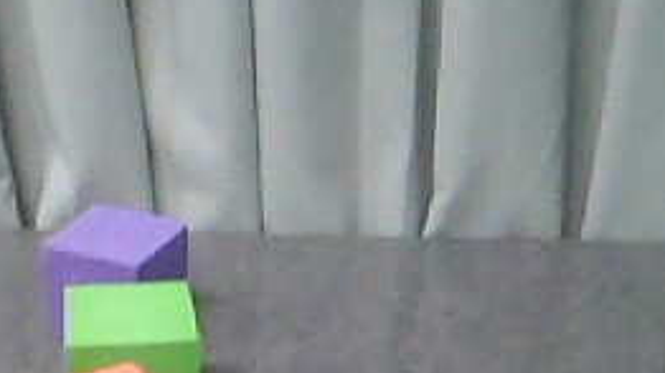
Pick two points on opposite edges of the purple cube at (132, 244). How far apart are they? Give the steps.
True size ≈ 8.0 cm
Endpoints: (46, 283), (181, 223)
Apparent size = sqrt((181 - 46)^2 + (283 - 223)^2) = 148 px
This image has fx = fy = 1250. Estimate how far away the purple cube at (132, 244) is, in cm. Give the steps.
Distance = focal length * true size / apparent size = 1250 * 8.0 / 148 = 67.6 cm
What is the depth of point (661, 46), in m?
0.732
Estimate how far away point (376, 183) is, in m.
0.802
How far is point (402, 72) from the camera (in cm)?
76.1
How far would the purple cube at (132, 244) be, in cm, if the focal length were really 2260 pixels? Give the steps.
Distance = focal length * true size / apparent size = 2260 * 8.0 / 148 = 122.2 cm
